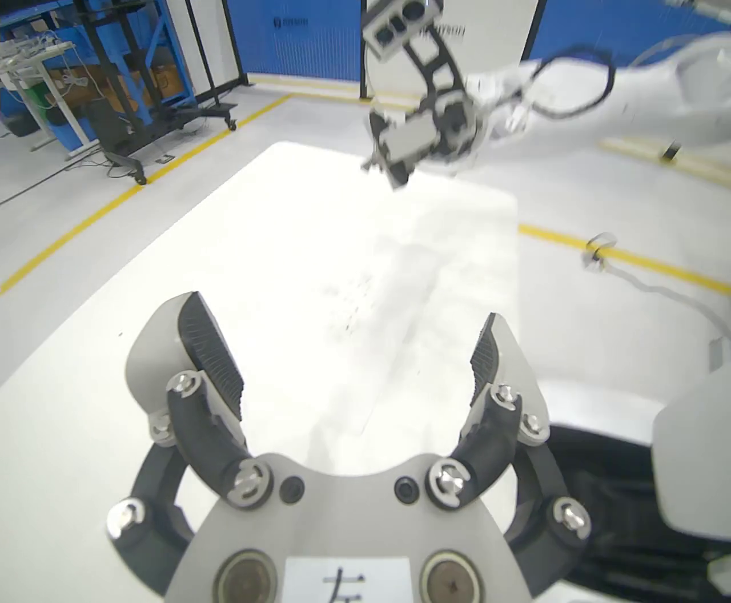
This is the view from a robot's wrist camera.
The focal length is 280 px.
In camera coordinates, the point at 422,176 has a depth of 61.8 cm.
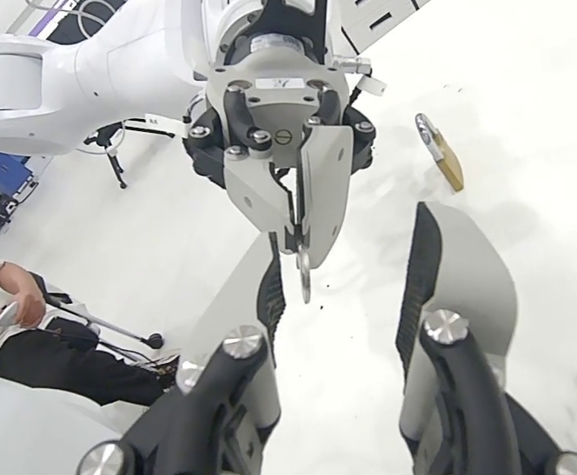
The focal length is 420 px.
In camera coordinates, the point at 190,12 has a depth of 31.7 cm.
